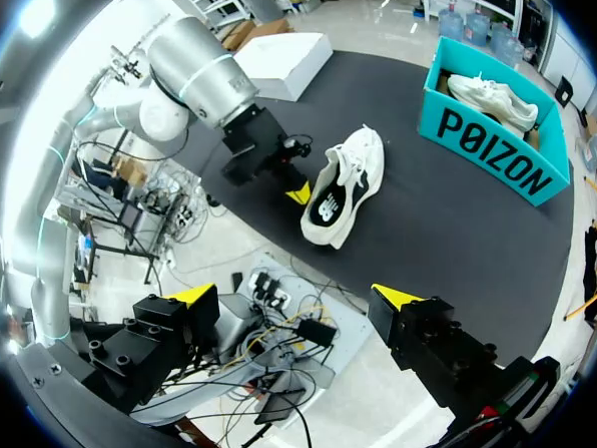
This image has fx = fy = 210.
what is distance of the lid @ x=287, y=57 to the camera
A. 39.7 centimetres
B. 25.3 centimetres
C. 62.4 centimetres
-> C
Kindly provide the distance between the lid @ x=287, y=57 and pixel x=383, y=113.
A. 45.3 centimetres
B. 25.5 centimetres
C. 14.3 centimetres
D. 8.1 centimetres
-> A
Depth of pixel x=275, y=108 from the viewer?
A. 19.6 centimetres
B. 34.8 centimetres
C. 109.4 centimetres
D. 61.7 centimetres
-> D
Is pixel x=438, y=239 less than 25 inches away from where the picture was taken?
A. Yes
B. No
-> A
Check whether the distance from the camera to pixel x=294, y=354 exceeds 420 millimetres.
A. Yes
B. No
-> A
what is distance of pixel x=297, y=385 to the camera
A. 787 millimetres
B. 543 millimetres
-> A
